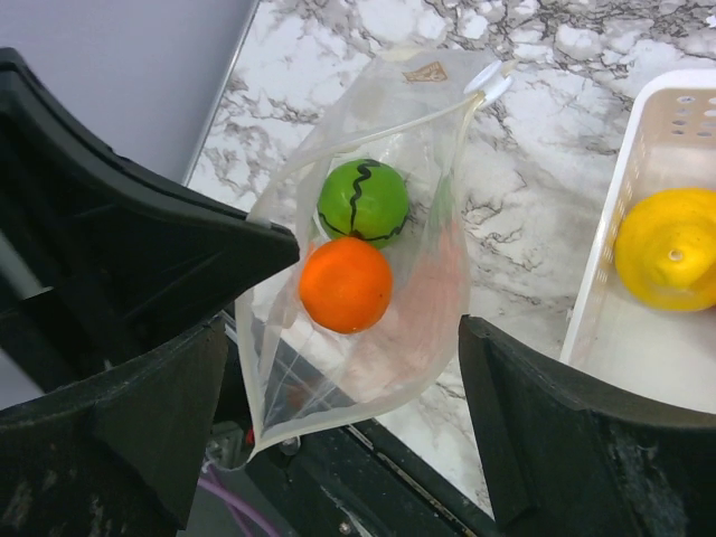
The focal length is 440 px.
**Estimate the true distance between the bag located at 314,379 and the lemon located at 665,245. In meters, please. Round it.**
0.33

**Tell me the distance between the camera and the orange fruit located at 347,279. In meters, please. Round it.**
0.32

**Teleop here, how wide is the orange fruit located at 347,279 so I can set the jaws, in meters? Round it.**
0.07

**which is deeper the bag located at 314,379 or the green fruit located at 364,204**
bag

